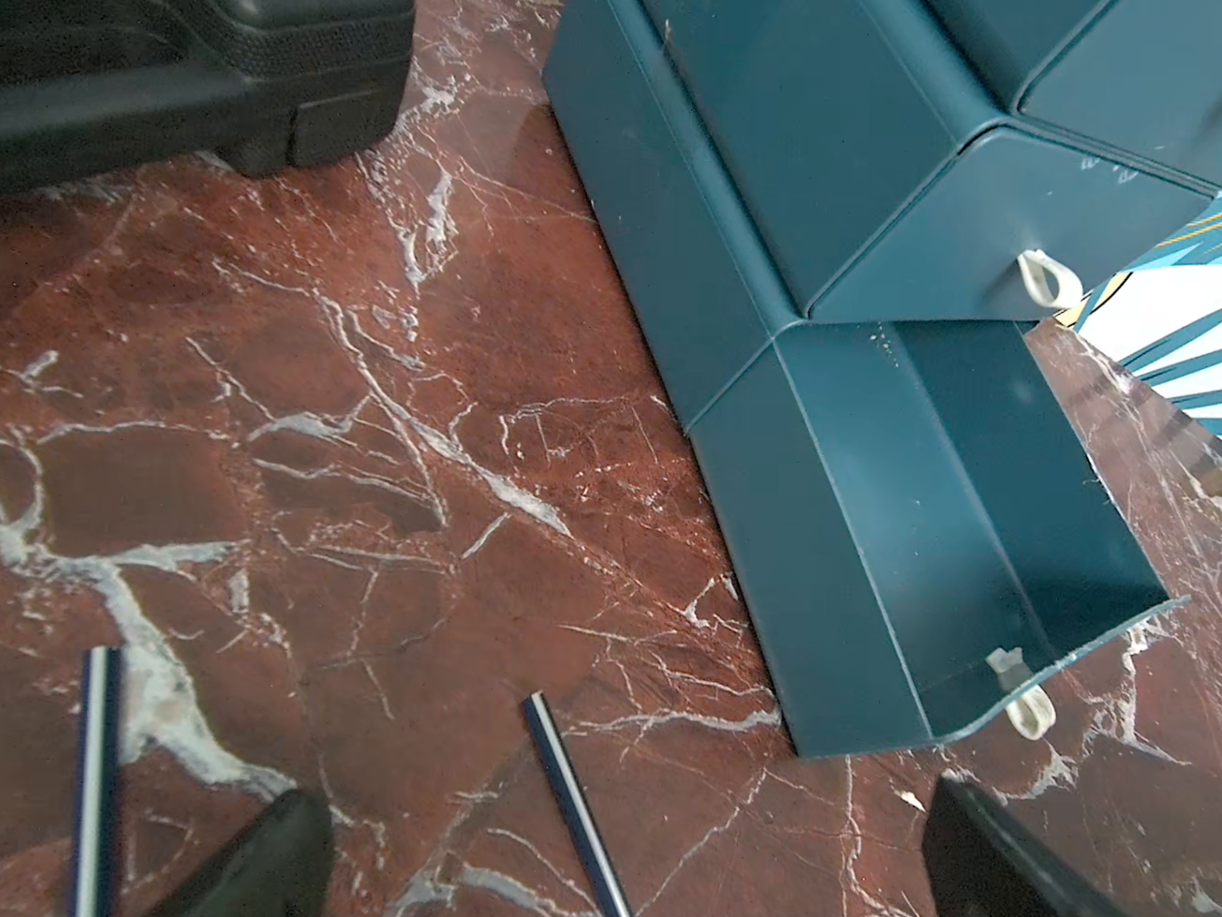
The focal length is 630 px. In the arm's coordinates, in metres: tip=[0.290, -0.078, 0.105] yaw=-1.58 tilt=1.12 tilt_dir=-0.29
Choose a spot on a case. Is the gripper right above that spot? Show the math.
Case: at (22, 22)
Going straight down, the gripper lands at: (448, 846)
Gap right in the image ≈ -0.158 m
Gap up in the image ≈ 0.179 m
Image right, in the arm's axes = (cos(yaw), sin(yaw)) = (cos(-1.58), sin(-1.58)) = (-0.009, -1.000)
Image up, in the arm's axes = (-sin(yaw), cos(yaw)) = (1.000, -0.009)
Move = gap right × image right + gap up × image up = -0.158 × (-0.009, -1.000) + 0.179 × (1.000, -0.009) = (0.180, 0.156) m
New position = tip + move = (0.290, -0.078) + (0.180, 0.156) = (0.470, 0.078) m
Length of the move = √(0.180² + 0.156²) = 0.238 m
Lined up (within 0.02 m)? 0.238 ≥ 0.02, so no
